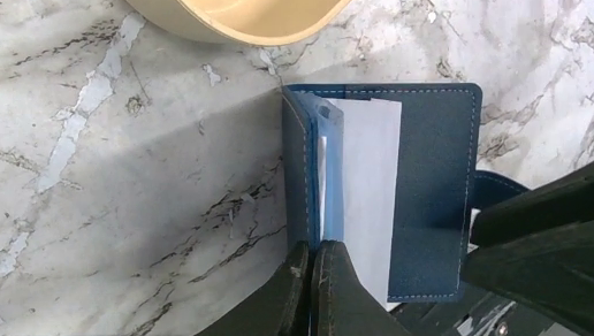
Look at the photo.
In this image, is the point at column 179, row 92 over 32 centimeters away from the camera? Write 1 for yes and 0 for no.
0

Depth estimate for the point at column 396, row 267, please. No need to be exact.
22 centimeters.

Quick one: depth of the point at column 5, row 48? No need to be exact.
15 centimeters.

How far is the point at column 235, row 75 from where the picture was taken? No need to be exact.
19 centimeters.

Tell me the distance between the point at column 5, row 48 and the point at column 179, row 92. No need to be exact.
5 centimeters.

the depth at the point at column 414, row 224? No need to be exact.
21 centimeters.

